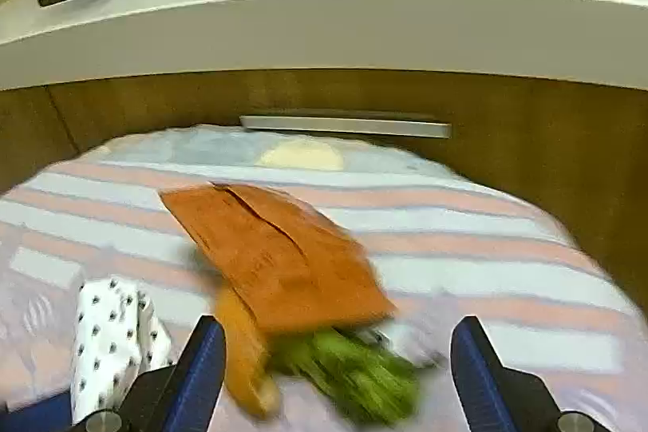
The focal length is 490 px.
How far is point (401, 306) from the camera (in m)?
0.22
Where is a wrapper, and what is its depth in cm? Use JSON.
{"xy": [112, 347], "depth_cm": 17.9}
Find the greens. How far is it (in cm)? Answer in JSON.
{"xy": [360, 371], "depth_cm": 18.0}
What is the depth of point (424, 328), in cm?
21.0
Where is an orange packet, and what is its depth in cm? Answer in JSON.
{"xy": [280, 259], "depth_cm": 18.9}
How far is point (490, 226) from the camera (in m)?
0.24
